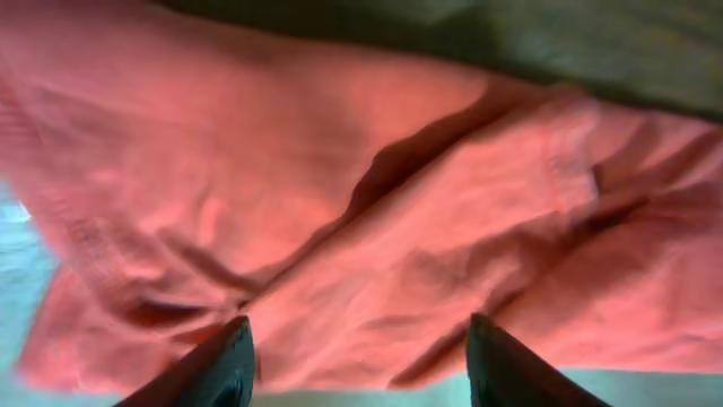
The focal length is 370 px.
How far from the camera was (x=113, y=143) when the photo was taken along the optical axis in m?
0.123

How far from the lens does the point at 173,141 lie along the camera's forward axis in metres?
0.126

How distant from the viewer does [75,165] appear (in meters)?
0.125

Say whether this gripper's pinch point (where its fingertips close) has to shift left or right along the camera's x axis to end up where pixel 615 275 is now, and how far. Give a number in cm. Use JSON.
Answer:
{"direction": "right", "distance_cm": 11.1}

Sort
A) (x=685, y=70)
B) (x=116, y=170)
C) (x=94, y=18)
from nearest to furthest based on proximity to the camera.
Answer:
(x=94, y=18)
(x=116, y=170)
(x=685, y=70)

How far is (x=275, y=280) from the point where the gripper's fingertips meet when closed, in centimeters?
6.3

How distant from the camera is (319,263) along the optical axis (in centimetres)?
14.4

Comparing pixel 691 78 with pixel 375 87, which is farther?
pixel 691 78

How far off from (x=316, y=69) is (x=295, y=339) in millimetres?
111

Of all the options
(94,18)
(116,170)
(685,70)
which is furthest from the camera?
(685,70)

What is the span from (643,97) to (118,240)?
0.709ft

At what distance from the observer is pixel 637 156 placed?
0.505ft

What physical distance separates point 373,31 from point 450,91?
0.110ft

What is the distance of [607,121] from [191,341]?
0.193 metres

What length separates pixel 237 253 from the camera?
0.472 ft

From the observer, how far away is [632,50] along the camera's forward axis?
0.140 m

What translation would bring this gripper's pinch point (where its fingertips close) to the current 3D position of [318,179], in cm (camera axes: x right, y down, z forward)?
(-1.6, -4.3, 4.0)

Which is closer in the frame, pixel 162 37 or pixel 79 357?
pixel 162 37

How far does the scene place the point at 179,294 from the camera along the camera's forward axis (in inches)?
5.84

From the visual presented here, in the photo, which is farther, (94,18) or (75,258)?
(75,258)

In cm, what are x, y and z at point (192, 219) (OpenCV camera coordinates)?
(-6.4, 0.6, 13.7)

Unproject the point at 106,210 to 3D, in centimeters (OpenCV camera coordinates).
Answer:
(-9.4, 0.2, 13.3)

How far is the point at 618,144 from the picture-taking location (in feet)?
0.494

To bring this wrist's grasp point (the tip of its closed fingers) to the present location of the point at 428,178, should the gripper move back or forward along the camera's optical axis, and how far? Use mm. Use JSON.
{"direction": "forward", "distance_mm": 38}

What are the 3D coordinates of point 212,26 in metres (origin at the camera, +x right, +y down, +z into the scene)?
(-0.047, -0.055, 0.113)

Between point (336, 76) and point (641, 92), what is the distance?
0.126 m

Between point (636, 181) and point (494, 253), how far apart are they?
0.070 metres
